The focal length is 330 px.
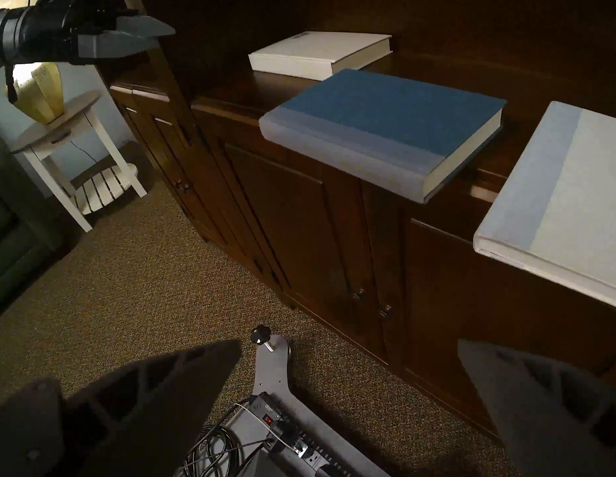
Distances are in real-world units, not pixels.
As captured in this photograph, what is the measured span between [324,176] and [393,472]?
761 millimetres

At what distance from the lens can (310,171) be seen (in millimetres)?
477

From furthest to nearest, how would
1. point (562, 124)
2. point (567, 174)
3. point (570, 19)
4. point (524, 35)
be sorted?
point (524, 35), point (570, 19), point (562, 124), point (567, 174)

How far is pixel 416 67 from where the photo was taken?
0.497 m

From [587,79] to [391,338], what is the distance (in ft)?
1.900

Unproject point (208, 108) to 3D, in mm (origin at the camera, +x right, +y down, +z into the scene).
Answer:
(-182, -236, 597)

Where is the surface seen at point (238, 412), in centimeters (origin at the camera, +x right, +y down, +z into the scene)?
(-19.9, 47.8, 86.2)

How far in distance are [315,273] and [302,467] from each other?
46.0cm

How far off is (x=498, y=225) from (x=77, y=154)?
9.422 ft

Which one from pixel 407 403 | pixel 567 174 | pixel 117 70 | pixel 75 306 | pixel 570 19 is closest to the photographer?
pixel 567 174

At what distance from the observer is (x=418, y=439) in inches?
30.22

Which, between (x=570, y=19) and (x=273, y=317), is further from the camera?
(x=273, y=317)

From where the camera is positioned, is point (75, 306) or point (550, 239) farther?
point (75, 306)

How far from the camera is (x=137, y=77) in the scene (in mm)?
912

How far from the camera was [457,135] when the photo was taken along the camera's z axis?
11.21 inches

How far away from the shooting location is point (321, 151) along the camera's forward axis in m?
0.347

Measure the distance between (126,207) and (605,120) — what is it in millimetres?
2225

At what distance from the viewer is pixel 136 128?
1.069 metres

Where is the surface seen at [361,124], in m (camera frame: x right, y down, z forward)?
(0.054, -0.121, 0.337)

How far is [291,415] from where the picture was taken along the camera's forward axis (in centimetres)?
81.9

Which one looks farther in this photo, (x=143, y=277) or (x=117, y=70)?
(x=143, y=277)

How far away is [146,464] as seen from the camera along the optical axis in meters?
0.067

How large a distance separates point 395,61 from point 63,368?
159.2 centimetres
